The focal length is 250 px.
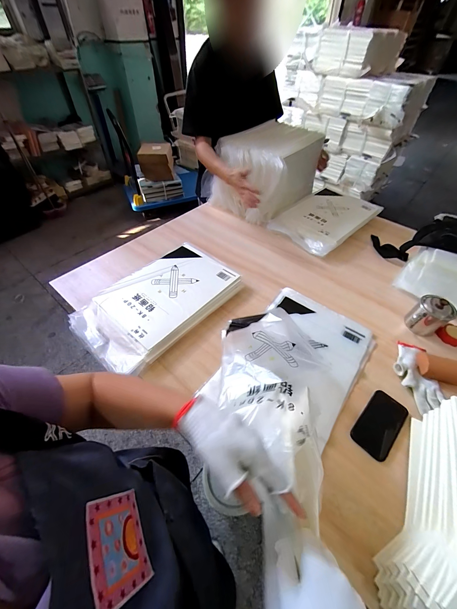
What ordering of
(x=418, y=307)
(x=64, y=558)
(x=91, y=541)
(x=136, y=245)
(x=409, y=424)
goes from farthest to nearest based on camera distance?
(x=136, y=245), (x=418, y=307), (x=409, y=424), (x=91, y=541), (x=64, y=558)

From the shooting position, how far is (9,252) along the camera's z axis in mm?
2033

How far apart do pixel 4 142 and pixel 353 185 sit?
9.431ft

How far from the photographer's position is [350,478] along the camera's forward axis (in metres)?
0.49

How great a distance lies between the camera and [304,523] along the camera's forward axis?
0.30m

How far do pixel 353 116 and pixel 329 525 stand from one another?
2.42 metres

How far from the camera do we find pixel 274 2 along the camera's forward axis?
1304 mm

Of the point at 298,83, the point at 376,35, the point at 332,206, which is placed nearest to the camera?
the point at 332,206

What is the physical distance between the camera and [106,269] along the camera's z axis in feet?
2.82

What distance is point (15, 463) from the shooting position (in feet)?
0.66

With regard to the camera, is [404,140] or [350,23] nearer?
[350,23]

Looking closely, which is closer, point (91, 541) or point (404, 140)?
point (91, 541)

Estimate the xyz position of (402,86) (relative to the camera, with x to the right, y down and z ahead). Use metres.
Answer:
(1.120, -1.407, 1.580)

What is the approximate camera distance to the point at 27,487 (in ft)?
0.64

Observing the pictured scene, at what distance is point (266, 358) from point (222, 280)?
0.37 meters

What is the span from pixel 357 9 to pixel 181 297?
2.12m

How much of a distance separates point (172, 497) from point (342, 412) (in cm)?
39.5

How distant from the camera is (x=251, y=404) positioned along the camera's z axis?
399 millimetres

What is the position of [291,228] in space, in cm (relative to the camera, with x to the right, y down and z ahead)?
(25.4, -30.3, 98.4)

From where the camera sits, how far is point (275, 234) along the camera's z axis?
1.00m

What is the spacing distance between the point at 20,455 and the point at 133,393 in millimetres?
147

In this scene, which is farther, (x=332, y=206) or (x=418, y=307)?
(x=332, y=206)

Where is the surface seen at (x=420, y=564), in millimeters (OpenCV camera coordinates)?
(266, 360, 340)
